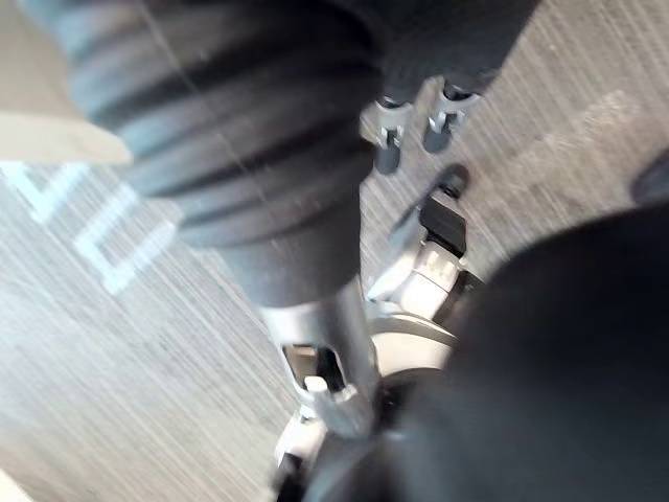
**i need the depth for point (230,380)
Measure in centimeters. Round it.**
79

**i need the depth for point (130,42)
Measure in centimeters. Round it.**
5

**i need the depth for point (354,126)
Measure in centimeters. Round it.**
7

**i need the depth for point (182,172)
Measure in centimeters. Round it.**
6

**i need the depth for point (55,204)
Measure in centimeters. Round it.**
75

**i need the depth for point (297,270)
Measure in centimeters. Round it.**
7

